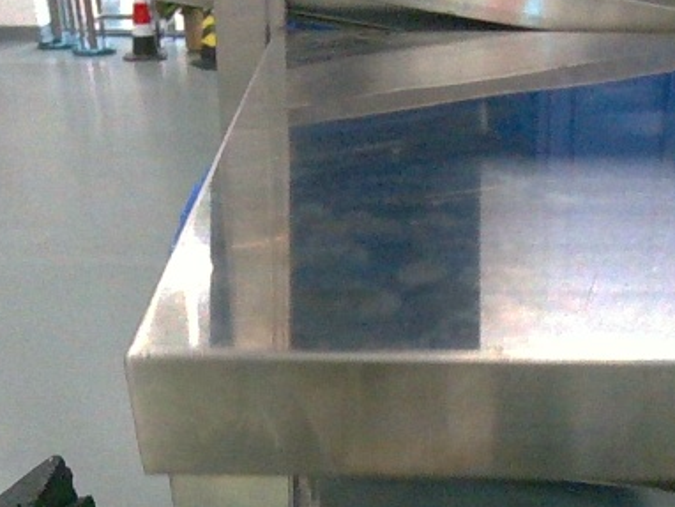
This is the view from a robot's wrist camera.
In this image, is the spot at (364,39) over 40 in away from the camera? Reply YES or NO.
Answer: NO
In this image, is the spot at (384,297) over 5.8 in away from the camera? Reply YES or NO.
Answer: YES
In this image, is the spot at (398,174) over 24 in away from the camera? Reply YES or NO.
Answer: NO
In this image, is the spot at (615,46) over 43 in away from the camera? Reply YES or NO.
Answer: NO
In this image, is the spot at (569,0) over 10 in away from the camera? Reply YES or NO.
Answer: YES
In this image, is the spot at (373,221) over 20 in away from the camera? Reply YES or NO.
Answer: NO
